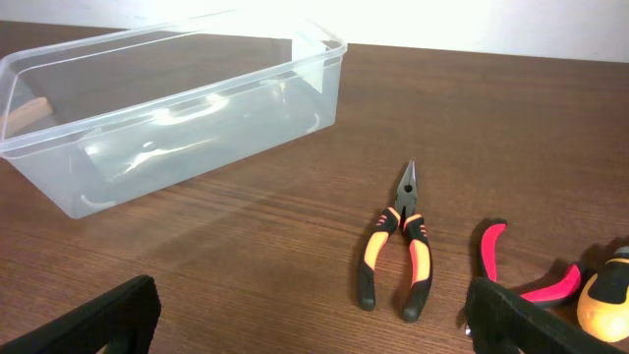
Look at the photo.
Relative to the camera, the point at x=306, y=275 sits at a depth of 25.0 cm.
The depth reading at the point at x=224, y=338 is 21.8 cm.
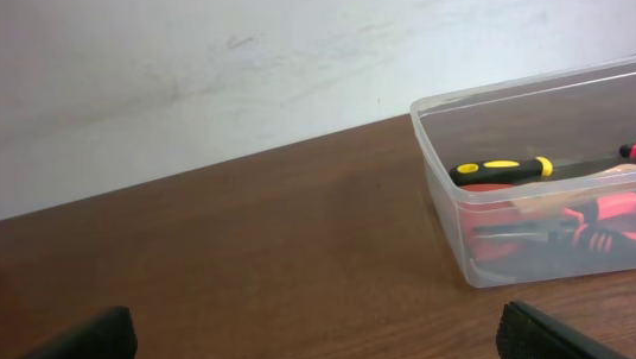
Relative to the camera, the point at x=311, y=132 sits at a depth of 63.2 cm.
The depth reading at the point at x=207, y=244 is 44.0 cm.
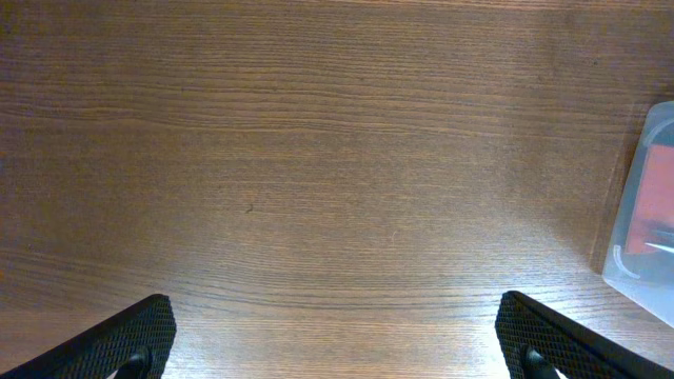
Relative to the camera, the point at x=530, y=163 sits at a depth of 29.9 cm.
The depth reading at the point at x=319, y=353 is 32.7 cm.
